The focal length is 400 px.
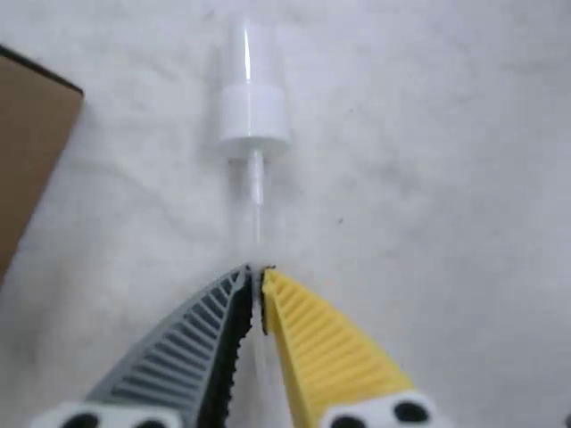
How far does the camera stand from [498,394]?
0.14 m

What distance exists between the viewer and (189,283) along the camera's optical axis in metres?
0.14

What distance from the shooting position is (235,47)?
134 mm

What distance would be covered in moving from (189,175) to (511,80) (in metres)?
0.11

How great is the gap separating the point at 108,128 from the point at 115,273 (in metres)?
0.05

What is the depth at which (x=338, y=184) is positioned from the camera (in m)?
0.14

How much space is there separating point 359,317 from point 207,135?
8.3 cm

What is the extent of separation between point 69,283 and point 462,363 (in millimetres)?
143

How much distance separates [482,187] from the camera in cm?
13.5

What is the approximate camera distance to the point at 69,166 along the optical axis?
149mm

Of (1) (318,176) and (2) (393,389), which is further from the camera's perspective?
(1) (318,176)

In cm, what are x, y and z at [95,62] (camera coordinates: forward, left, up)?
(14.6, 6.9, 5.5)

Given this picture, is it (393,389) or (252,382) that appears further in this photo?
(252,382)

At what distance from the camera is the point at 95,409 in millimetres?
74

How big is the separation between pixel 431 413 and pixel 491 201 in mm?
84

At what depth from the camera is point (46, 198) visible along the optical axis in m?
0.15

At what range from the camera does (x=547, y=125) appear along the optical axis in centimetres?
13.2

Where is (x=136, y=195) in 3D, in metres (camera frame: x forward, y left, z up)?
(0.147, 0.055, 0.007)

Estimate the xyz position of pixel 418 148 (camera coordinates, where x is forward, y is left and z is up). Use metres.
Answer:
(0.136, -0.045, 0.023)

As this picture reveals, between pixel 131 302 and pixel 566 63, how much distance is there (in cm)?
17.0
